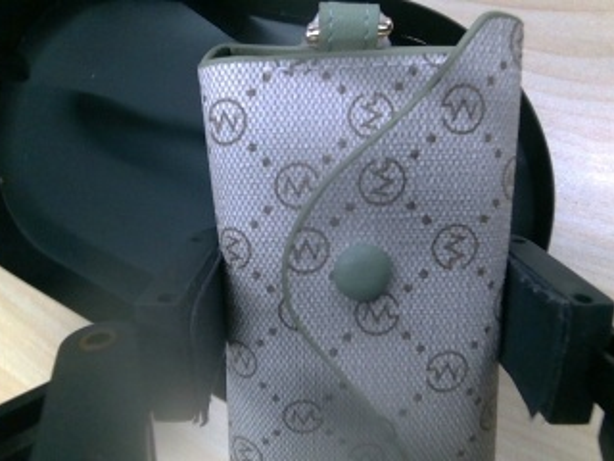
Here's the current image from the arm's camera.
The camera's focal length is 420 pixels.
Input: What is the true 3D distance from the grey-green snap at (363, 269) to the spot at (446, 48)?
[A] 40 mm [B] 22 mm
Output: [A]
Input: Taking depth into account, what's the distance between the spot at (497, 191) and the spot at (173, 298)?
[A] 99 mm [B] 165 mm [C] 60 mm [D] 36 mm
Output: [C]
Input: Determine the distance from the spot at (319, 133) to the spot at (559, 379).
[A] 95 mm [B] 58 mm [C] 251 mm [D] 154 mm
Output: [B]
Input: What distance separates the grey-green snap at (363, 269) from the camera?
[A] 9 mm [B] 37 mm [C] 18 mm [D] 76 mm
Output: [D]
Input: How far does the camera sit from the spot at (432, 58)?
[A] 45 mm [B] 69 mm [C] 106 mm [D] 162 mm
Output: [B]
